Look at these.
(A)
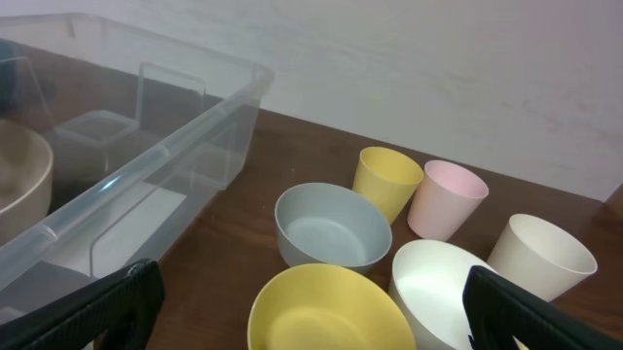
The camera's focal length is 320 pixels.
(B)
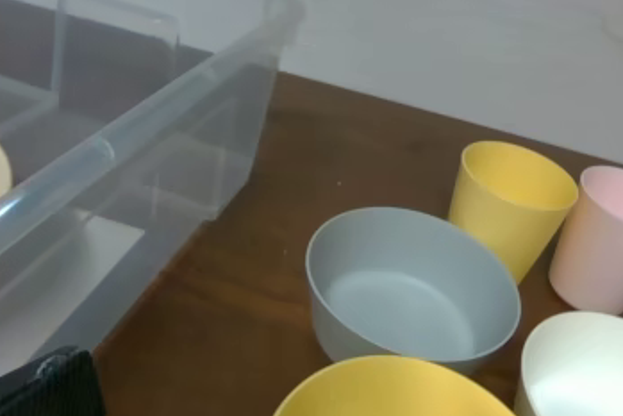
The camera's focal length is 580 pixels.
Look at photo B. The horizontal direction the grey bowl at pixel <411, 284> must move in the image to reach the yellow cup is right.
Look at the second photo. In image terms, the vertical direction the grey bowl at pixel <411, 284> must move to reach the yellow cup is up.
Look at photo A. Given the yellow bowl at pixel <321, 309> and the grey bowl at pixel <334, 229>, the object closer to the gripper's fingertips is the yellow bowl.
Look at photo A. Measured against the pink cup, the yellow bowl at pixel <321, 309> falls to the left in the image.
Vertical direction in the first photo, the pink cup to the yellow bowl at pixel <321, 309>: down.
